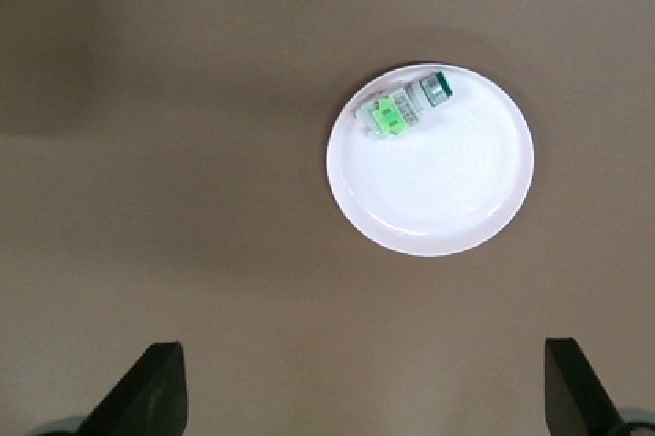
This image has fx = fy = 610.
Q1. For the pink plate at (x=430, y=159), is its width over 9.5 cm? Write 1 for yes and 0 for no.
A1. 1

